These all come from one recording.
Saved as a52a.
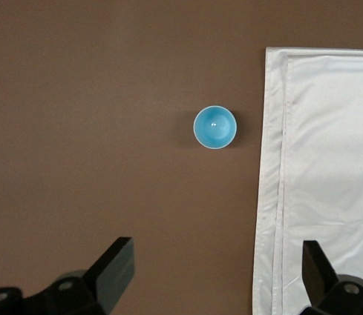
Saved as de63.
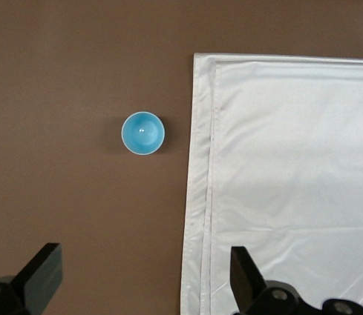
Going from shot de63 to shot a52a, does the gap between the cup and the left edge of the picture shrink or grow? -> grow
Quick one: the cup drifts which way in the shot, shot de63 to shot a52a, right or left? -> right
